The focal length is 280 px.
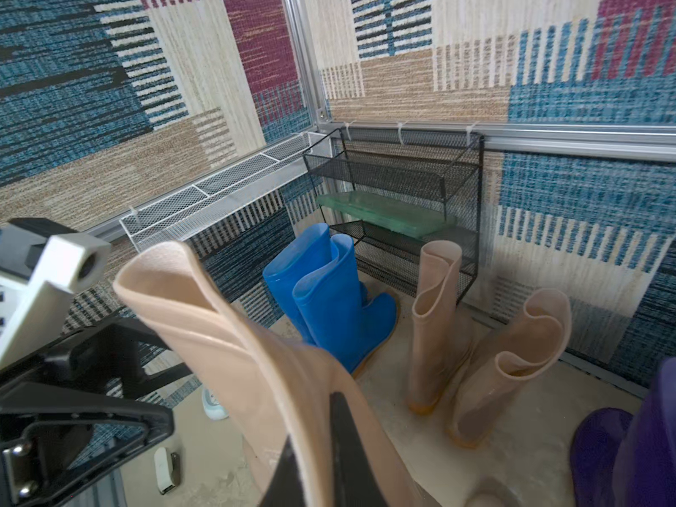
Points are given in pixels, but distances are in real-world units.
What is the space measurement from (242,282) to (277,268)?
273 mm

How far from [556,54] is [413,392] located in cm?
50.3

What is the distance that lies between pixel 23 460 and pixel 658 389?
45.0 centimetres

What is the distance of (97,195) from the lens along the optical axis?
1.527 feet

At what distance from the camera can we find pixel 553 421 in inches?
19.28

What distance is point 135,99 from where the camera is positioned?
0.464 meters

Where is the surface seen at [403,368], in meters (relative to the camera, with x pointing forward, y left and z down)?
(0.607, -0.134, 0.225)

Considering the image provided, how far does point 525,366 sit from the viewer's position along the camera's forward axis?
31.2 cm

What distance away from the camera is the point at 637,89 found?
13.82 inches

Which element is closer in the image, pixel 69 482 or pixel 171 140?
pixel 69 482

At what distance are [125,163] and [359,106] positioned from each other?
1.556 feet

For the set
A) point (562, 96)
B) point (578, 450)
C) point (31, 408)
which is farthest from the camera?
point (578, 450)

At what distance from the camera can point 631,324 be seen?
493 mm

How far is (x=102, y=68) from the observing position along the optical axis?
42.4 centimetres

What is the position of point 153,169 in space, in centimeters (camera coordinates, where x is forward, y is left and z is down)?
(51.2, 34.7, -14.7)

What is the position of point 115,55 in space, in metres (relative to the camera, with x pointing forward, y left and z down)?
(0.431, 0.355, -0.294)

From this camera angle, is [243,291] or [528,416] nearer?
[528,416]

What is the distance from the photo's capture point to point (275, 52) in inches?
24.09

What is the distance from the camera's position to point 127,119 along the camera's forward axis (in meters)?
0.465

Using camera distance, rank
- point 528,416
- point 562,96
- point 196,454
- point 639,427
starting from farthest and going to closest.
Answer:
point 196,454
point 528,416
point 562,96
point 639,427

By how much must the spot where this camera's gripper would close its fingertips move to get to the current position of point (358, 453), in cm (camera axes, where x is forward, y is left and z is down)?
(-2.6, -1.0, -0.5)

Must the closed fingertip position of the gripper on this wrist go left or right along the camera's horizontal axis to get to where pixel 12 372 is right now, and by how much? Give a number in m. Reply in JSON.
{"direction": "left", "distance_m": 0.186}

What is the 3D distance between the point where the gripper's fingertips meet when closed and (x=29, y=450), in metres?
0.167

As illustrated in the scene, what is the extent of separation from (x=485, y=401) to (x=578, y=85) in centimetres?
39.6

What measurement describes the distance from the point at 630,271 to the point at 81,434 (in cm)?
66.7

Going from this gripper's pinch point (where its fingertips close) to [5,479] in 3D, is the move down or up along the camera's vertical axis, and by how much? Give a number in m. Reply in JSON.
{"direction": "down", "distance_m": 0.055}

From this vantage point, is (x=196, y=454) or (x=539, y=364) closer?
(x=539, y=364)
